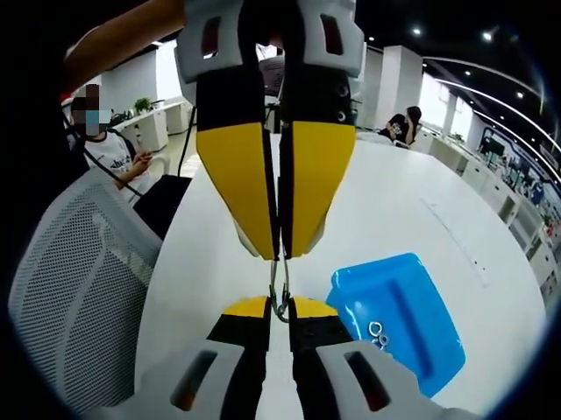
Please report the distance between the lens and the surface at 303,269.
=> 0.231 meters
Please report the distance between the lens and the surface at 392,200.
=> 0.369 meters
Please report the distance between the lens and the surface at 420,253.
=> 0.253 meters
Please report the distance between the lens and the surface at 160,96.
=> 3.105 meters
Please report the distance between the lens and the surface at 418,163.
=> 0.621 meters
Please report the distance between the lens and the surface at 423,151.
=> 2.282 meters
